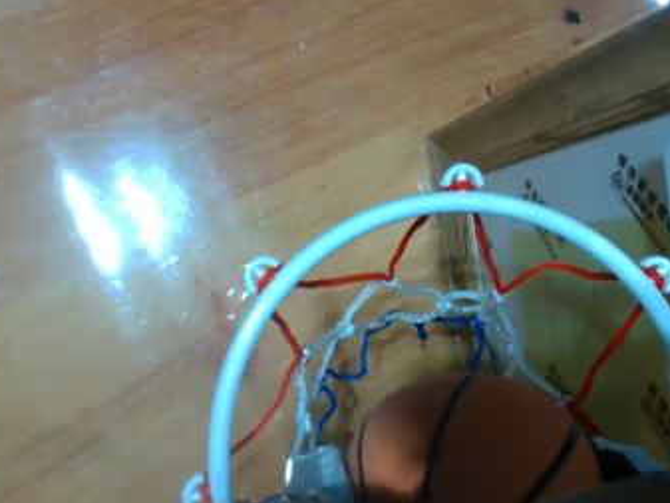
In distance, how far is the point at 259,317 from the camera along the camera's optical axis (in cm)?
24.5

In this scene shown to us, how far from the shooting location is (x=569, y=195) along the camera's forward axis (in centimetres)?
37.1

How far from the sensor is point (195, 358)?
494mm

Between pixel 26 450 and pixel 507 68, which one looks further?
pixel 507 68

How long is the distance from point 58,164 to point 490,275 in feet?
0.787

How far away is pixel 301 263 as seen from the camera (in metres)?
0.247

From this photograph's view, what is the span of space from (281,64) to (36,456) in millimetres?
254

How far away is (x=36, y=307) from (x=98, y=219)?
5.8 cm

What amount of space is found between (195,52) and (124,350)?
17.0 centimetres

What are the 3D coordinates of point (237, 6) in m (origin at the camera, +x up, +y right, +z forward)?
(0.136, -0.054, 0.501)

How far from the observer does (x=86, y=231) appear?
49.0 cm

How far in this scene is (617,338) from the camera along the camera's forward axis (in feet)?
1.061

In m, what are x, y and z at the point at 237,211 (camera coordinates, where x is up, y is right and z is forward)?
(0.022, -0.054, 0.499)

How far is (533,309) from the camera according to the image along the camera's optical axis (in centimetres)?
41.8

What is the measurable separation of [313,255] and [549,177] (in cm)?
16.8

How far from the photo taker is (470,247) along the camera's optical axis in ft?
1.569

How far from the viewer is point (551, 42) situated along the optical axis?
51.8cm

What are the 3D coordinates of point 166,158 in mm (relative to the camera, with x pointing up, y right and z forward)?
(52, -94, 495)

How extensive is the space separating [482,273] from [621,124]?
162 mm
